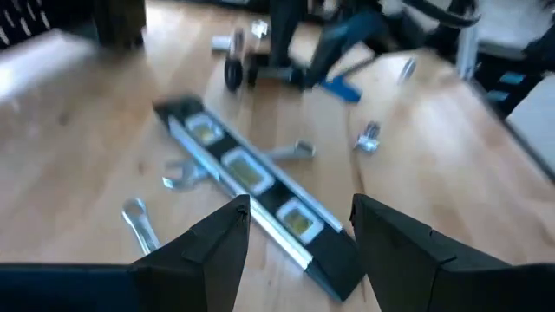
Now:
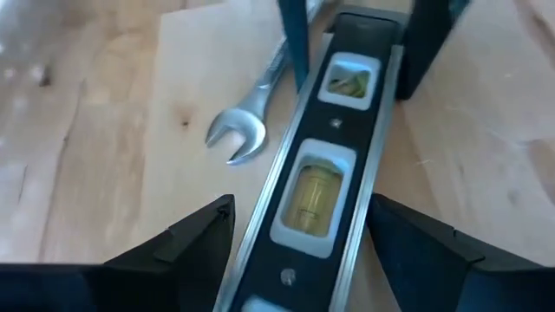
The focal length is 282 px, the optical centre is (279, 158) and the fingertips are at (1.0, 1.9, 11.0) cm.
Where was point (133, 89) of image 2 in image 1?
[116, 142]
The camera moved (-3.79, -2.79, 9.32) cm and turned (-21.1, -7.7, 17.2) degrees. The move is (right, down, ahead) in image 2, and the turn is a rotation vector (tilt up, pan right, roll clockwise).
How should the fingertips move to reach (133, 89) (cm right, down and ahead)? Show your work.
Same point in image 1: (116, 142)
Lens distortion: small
Without the rotation = (116, 142) rotated by (21.1, 7.7, -17.2) degrees = (142, 82)
Shift in x = 142 - 133 = 9 px, too small to triangulate
Depth ~ 16.1 cm
Right of the camera = (x - centre x) * depth / focal length = (133 - 279) * 16.1 / 282 = -8.3 cm
Down from the camera = (y - centre y) * depth / focal length = (89 - 158) * 16.1 / 282 = -3.9 cm
Offset = (right, down, depth) - fingertips = (-8.3, -3.9, 16.1) - (1.0, 1.9, 11.0) = (-9.3, -5.8, 5.1) cm
Between the fingers? no
